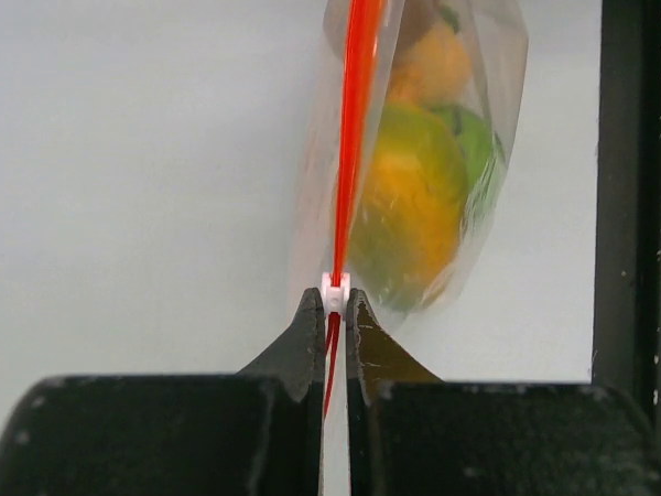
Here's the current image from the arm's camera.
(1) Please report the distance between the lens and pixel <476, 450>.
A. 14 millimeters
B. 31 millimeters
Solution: B
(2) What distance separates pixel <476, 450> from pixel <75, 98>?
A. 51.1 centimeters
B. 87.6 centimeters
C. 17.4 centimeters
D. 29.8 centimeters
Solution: A
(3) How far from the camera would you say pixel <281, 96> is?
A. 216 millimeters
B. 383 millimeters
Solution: B
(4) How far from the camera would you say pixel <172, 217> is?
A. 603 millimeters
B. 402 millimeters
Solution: B
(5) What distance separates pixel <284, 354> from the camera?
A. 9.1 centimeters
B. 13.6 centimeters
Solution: A
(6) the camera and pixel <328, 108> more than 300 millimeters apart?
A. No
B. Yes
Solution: B
